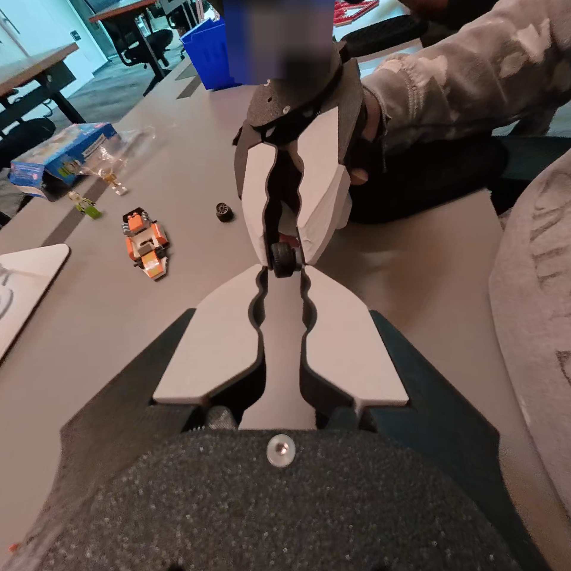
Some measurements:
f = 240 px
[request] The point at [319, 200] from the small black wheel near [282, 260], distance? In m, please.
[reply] approximately 0.038 meters
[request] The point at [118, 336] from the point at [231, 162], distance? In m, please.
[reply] approximately 0.304 meters
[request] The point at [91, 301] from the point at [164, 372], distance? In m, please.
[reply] approximately 0.297 meters
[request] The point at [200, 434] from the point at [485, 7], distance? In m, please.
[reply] approximately 0.795 meters
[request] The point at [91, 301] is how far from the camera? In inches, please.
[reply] approximately 11.4 inches
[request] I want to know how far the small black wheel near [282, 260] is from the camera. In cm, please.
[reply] approximately 13.3 centimeters
